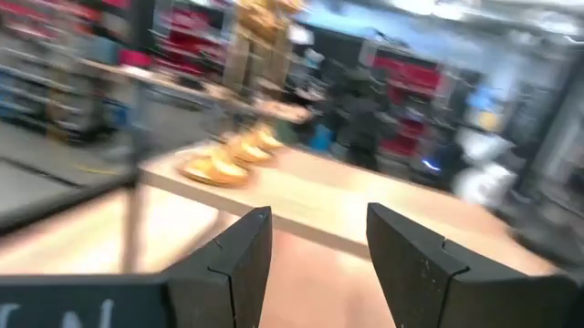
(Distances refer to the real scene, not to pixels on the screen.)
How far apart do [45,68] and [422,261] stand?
10.943 ft

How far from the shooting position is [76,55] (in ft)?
7.689

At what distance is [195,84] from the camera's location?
228.7cm

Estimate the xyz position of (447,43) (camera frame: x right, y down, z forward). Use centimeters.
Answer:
(195.5, -157.6, 374.0)

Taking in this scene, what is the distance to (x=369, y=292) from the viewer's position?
0.380 meters

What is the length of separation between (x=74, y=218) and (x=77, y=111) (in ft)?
9.197

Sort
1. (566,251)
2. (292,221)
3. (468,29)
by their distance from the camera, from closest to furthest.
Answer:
(292,221)
(566,251)
(468,29)

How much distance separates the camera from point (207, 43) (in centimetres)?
385.8

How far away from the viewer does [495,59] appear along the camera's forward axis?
359.8 centimetres

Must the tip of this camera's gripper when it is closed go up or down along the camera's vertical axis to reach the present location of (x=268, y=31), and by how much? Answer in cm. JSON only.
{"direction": "up", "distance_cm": 15.3}

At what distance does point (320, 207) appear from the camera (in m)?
0.241

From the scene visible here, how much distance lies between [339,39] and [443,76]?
139.1 cm

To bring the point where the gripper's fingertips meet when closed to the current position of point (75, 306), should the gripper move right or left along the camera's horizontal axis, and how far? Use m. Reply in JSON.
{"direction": "left", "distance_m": 0.037}

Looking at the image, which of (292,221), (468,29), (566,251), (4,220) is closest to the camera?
(292,221)

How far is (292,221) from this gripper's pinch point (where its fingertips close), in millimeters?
105

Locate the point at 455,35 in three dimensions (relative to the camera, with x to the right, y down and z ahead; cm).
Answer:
(204.1, -165.4, 370.4)

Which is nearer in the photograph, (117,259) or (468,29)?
(117,259)

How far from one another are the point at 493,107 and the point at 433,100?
65.9 cm

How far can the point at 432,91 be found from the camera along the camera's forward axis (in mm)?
3683

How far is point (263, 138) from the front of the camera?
35.8 cm

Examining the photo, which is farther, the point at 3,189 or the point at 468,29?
the point at 468,29

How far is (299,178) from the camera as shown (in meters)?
0.294

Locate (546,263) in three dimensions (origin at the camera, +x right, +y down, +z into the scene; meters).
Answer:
(0.206, 0.080, 0.240)

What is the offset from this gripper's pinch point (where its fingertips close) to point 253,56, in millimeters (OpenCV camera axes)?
(-52, -130, 189)

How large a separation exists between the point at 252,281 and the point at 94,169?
9.079 feet

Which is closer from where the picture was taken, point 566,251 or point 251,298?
point 251,298

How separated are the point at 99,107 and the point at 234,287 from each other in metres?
3.381
